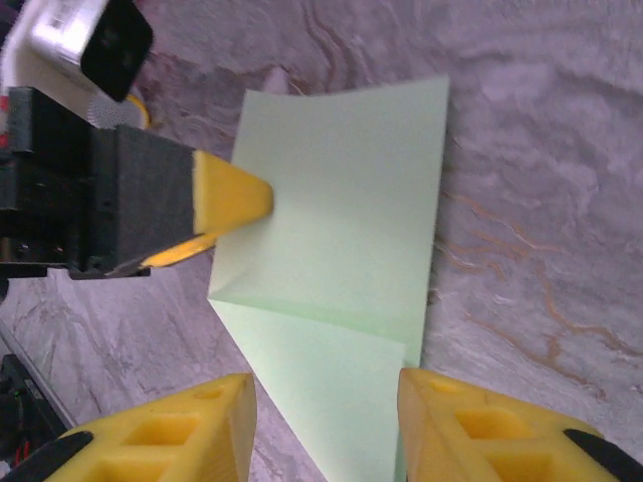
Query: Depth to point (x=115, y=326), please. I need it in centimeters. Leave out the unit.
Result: 31.7
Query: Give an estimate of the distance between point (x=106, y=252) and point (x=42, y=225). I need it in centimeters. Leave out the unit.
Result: 2.6
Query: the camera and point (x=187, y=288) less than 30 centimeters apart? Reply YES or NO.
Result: YES.
